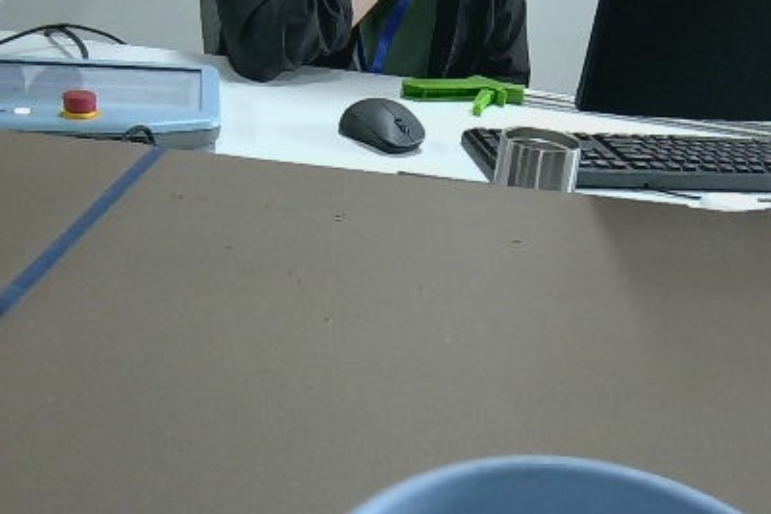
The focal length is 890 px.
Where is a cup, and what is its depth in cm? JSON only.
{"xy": [539, 156], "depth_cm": 59.8}
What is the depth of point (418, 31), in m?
1.284
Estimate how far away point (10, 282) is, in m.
0.391
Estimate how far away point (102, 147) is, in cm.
55.2
